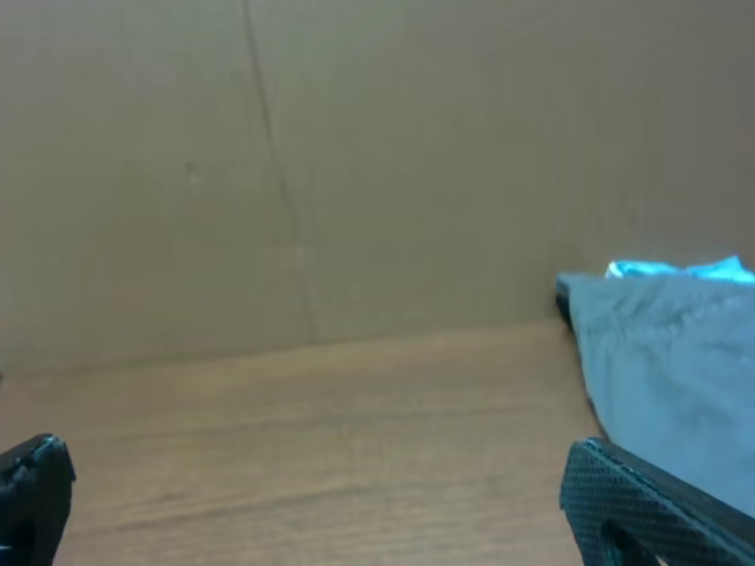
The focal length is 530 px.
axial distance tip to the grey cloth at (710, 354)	0.27 meters
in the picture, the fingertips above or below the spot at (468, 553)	above
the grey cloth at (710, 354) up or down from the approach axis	down
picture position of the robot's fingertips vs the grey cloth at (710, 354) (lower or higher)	lower
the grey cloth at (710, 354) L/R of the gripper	right
